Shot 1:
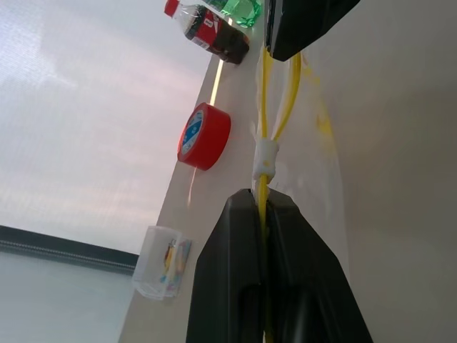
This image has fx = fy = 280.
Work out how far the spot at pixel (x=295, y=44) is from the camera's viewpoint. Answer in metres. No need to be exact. ~0.09 metres
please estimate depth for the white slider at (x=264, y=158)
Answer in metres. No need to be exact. ~0.09 metres
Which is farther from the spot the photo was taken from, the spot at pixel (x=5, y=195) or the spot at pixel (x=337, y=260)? The spot at pixel (x=5, y=195)
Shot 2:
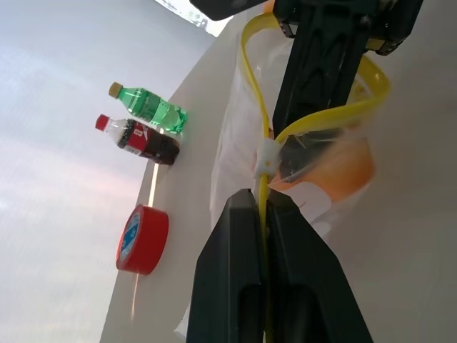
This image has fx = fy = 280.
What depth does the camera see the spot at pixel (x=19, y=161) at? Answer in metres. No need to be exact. ~0.72 metres
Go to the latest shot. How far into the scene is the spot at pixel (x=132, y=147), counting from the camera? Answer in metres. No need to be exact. ~0.50 metres
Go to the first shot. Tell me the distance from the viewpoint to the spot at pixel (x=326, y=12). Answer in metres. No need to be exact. ~0.08 metres
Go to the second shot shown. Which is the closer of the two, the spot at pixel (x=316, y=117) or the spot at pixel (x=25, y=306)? The spot at pixel (x=316, y=117)
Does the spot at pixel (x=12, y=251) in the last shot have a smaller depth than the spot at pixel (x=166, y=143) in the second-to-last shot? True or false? True
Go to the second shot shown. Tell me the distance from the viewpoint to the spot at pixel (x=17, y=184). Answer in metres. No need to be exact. ~0.70 metres
